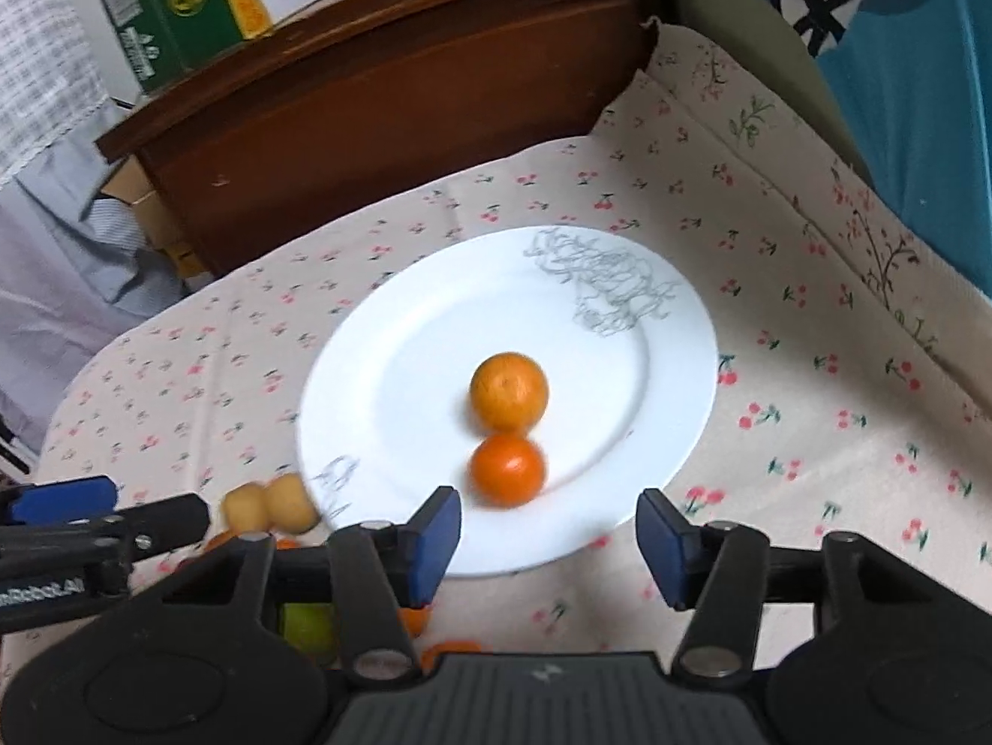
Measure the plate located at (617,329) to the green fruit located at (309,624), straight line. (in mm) 192
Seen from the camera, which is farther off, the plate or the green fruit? plate
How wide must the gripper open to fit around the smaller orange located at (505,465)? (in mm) 29
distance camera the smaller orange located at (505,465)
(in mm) 206
